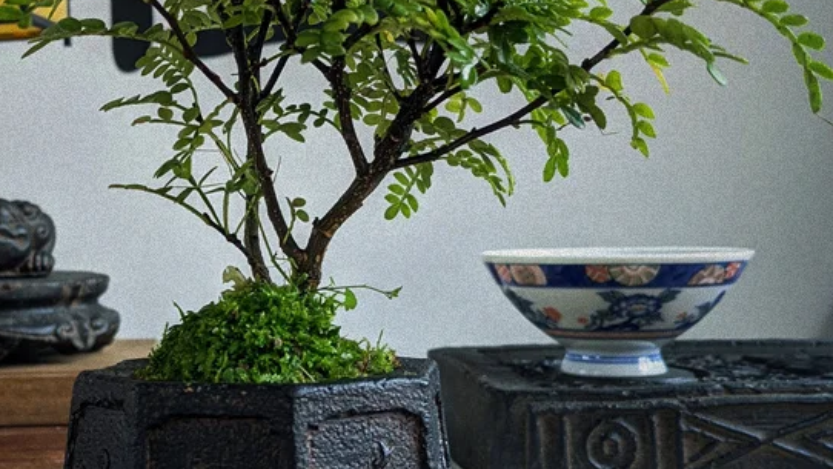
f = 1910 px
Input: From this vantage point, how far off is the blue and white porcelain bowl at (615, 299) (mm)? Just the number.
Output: 891
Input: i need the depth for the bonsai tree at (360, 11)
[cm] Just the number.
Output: 52.0
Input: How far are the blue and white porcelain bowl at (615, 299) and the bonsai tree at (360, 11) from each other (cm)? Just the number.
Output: 40.4
